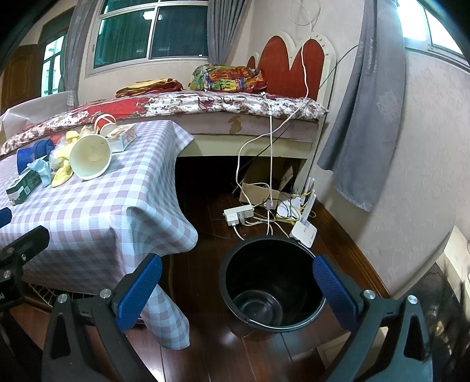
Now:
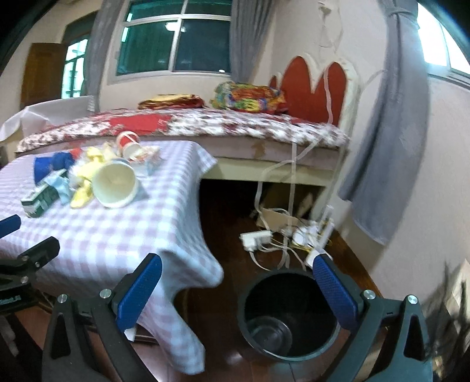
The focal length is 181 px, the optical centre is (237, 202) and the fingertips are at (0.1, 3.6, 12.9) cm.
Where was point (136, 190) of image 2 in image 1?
[112, 162]
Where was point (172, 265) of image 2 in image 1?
[144, 226]
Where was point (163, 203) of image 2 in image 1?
[136, 169]
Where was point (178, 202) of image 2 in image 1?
[150, 168]
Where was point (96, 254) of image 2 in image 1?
[72, 220]
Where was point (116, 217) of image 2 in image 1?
[92, 186]
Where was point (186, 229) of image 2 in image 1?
[160, 194]
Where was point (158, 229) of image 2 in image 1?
[130, 190]
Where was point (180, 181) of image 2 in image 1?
[154, 151]
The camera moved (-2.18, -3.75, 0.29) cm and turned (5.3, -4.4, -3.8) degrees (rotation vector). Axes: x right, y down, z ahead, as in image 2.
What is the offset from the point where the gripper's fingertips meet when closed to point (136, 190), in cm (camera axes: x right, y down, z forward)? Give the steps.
In image 1: (112, 162)
Lens distortion: too large to triangulate
Depth ≈ 24.3 cm
Right of the camera ≈ -15.3 cm
Down from the camera ≈ -1.8 cm
Offset = (right, down, depth) − fingertips = (-15.3, -1.8, 24.3) − (0.1, 3.6, 12.9) = (-15.4, -5.4, 11.4) cm
Would the fingertips close on that exact spot? no
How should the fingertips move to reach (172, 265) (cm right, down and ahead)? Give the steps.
In image 1: (144, 226)
Lens distortion: too large to triangulate
Depth ≈ 20.3 cm
Right of the camera ≈ -8.0 cm
Down from the camera ≈ 7.7 cm
Offset = (right, down, depth) − fingertips = (-8.0, 7.7, 20.3) − (0.1, 3.6, 12.9) = (-8.1, 4.1, 7.4) cm
Would the fingertips close on that exact spot? no
